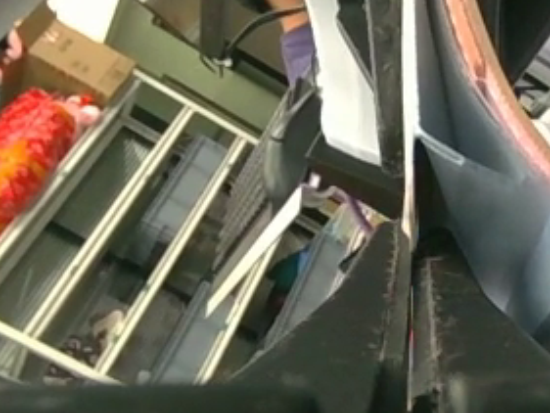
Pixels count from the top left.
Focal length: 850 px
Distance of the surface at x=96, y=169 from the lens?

4.47 m.

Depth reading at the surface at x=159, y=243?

4.32 m.

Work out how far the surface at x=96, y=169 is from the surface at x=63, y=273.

0.58 m.

